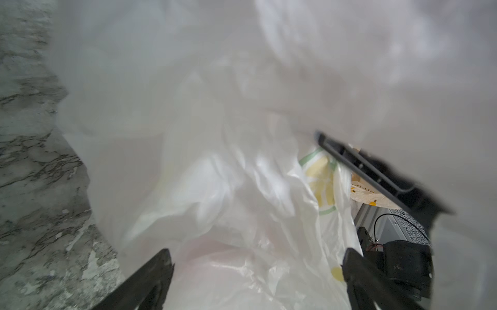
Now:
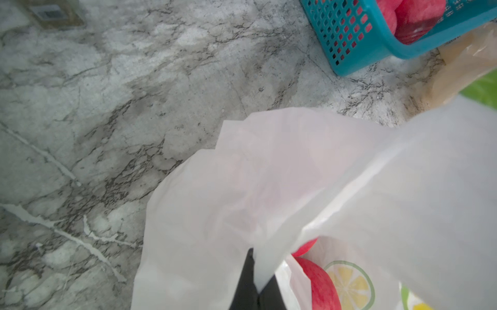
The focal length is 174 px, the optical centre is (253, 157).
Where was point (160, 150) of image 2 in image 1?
[37, 142]
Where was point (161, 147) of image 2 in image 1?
[40, 139]
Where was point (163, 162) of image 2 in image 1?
[39, 153]
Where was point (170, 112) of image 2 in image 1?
[60, 111]
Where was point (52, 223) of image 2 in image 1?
out of view
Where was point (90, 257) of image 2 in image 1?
out of view
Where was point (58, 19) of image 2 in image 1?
out of view
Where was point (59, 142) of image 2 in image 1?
out of view
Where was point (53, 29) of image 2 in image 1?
out of view
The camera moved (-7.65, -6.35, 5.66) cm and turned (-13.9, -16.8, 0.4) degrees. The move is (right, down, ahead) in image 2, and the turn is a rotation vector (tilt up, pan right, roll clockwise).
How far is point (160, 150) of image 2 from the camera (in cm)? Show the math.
Same point in image 1: (37, 142)
Lens distortion: small
Without the rotation = (37, 142) rotated by (13.9, 16.8, -0.4) degrees = (128, 108)
Disparity in y = 108 - 150 = -42 px
Pixels from centre = 108 - 157 = -49 px
Depth = (focal length * move down - pixels from centre * move ahead) / disparity = (174 * (-6.35) - (-49) * 5.66) / (-42) = (-1104.9 - (-277.34)) / (-42) = -827.56 / (-42) = 19.7 cm
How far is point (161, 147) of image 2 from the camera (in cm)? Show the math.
Same point in image 1: (40, 139)
Lens distortion: small
Without the rotation = (40, 139) rotated by (13.9, 16.8, -0.4) degrees = (129, 105)
Disparity in y = 105 - 147 = -42 px
Pixels from centre = 105 - 157 = -52 px
Depth = (focal length * move down - pixels from centre * move ahead) / disparity = (174 * (-6.35) - (-52) * 5.66) / (-42) = (-1104.9 - (-294.32)) / (-42) = -810.58 / (-42) = 19.3 cm
